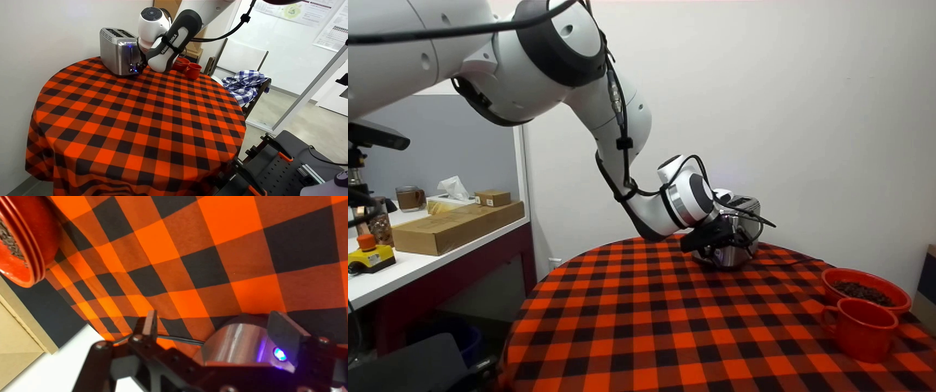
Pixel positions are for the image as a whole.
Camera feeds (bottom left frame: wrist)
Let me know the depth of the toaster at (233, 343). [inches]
7.2 inches
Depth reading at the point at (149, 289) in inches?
10.3 inches
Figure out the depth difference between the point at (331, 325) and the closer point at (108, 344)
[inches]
2.4 inches
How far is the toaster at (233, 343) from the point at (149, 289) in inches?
5.0 inches
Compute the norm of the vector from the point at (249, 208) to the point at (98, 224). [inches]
6.6 inches
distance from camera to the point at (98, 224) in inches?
9.2 inches
